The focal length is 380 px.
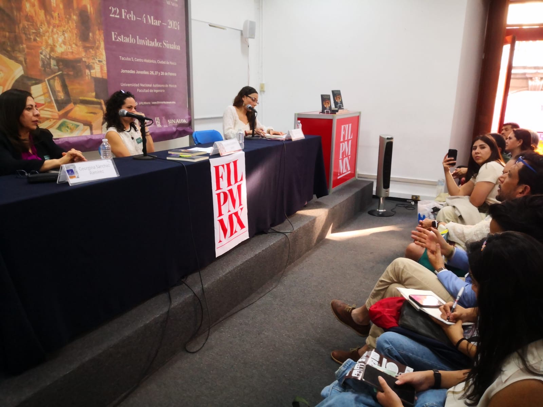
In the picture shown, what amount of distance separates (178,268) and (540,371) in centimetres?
160

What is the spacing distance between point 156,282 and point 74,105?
6.15 ft

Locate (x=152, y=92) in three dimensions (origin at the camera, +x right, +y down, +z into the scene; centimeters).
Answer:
(-114, -107, 368)

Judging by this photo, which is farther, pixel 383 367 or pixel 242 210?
pixel 242 210

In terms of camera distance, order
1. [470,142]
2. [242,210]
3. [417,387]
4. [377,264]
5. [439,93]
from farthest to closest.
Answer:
[470,142] > [439,93] > [377,264] > [242,210] > [417,387]

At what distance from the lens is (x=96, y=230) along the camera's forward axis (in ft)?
5.06

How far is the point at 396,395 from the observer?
1067 millimetres

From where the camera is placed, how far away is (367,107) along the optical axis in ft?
15.7

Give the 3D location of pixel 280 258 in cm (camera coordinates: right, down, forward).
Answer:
(7, 39, 274)

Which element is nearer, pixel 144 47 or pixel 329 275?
pixel 329 275

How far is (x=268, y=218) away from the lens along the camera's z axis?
2824 mm

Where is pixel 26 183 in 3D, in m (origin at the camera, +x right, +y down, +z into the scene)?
(-0.98, -0.08, 1.54)

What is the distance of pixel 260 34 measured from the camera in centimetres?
521

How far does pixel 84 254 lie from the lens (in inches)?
59.0

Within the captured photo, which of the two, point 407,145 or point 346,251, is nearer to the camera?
point 346,251

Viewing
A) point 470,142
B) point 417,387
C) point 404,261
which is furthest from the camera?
point 470,142

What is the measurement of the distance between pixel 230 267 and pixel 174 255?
394mm

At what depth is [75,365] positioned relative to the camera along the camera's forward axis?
1400 millimetres

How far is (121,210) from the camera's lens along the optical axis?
1647 millimetres

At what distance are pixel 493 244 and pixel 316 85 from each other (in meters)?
4.47

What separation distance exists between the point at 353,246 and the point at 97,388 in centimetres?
233

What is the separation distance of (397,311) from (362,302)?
2.97ft

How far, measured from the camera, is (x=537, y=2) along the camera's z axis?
16.0 feet
